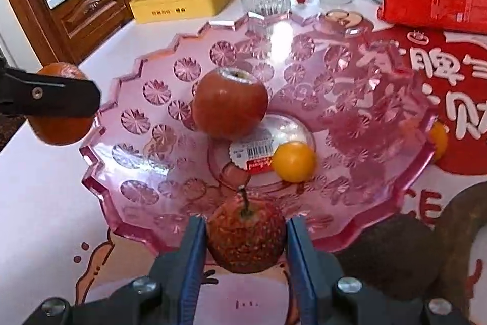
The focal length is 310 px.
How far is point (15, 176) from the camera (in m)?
0.321
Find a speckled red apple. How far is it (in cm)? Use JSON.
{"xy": [246, 236], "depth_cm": 10.6}
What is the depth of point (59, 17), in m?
1.062
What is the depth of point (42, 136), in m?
0.135
